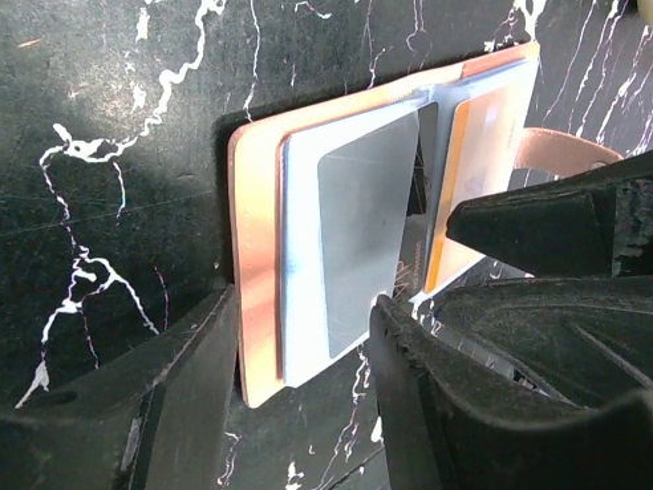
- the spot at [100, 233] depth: 5 in
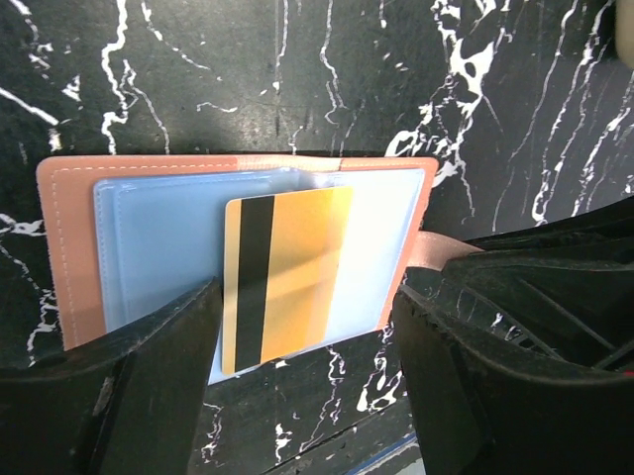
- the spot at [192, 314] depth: 4 in
